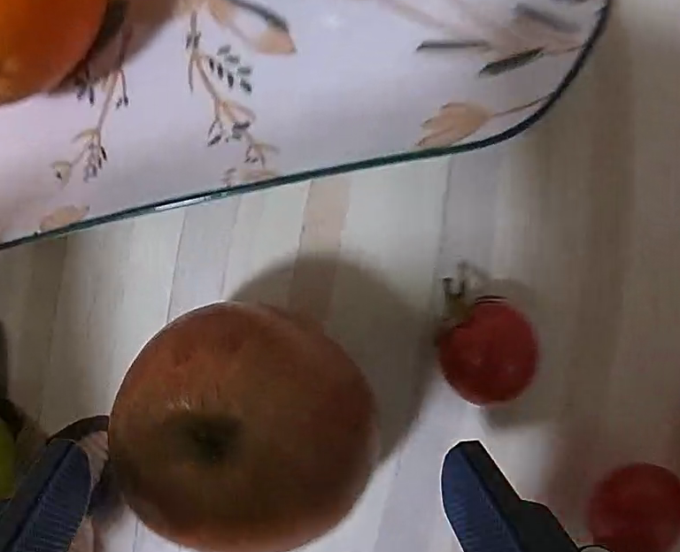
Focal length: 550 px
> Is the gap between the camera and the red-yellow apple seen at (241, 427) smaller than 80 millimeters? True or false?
False
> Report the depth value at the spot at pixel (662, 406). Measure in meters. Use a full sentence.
The distance from the camera to the spot at pixel (662, 406) is 0.143 meters.
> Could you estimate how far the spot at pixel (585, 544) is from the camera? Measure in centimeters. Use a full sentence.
From where the picture was taken, the spot at pixel (585, 544) is about 14.2 centimeters away.
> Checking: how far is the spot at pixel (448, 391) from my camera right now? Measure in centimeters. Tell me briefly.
The spot at pixel (448, 391) sits 15.3 centimeters from the camera.
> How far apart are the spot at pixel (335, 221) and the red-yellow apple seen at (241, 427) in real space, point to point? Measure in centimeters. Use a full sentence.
The vector from the spot at pixel (335, 221) to the red-yellow apple seen at (241, 427) has a length of 7.7 centimeters.
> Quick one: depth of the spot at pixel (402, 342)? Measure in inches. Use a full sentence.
The camera is separated from the spot at pixel (402, 342) by 6.1 inches.
